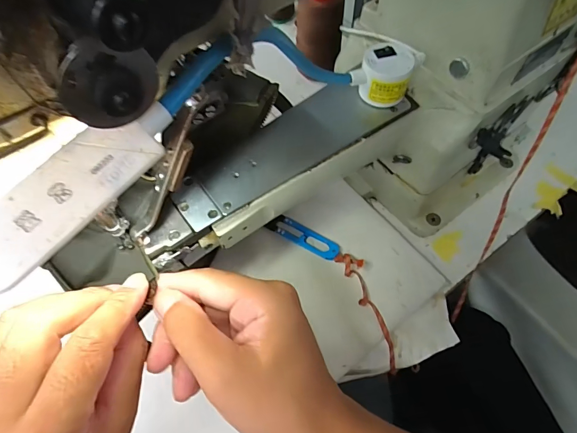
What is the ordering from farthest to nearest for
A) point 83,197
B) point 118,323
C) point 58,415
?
point 118,323 → point 58,415 → point 83,197

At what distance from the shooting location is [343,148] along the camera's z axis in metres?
0.271

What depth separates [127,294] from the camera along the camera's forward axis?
0.200 meters

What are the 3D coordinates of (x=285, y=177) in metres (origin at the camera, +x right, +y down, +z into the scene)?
(-0.002, -0.028, 0.260)

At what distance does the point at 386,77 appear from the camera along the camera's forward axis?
10.33 inches

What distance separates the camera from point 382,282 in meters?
0.353

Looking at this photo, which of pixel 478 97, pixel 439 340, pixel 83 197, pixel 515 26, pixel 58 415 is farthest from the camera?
pixel 439 340

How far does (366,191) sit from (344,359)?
0.188 metres

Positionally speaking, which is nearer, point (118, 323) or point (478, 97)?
point (118, 323)

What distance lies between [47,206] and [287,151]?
0.175m

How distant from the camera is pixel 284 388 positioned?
0.615 feet

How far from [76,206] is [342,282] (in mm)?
265

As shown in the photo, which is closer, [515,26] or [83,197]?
[83,197]

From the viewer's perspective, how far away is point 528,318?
56.2cm

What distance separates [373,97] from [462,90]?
68mm

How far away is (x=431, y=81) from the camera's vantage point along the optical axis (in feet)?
0.950

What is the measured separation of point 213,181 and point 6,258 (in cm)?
15.0

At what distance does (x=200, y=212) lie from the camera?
24.6 cm

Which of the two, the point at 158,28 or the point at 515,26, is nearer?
the point at 158,28

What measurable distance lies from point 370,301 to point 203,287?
18.5 cm

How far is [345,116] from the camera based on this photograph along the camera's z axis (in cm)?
27.9

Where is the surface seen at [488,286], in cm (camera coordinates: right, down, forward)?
(33.0, 11.6, 60.9)

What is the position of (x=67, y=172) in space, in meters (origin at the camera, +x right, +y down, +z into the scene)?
(-0.073, -0.015, 0.122)
